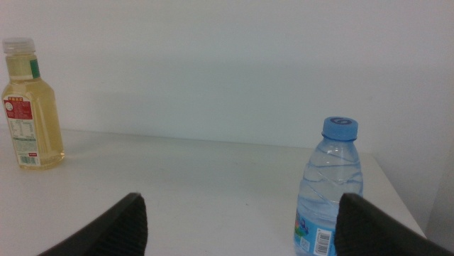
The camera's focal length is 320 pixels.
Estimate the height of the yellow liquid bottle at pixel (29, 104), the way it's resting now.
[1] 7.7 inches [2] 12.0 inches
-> 1
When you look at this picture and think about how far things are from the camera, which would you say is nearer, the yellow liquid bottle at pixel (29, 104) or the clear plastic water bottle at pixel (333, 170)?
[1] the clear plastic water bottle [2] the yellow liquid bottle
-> 1
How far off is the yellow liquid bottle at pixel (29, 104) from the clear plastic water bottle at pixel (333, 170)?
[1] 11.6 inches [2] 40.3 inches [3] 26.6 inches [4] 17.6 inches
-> 4
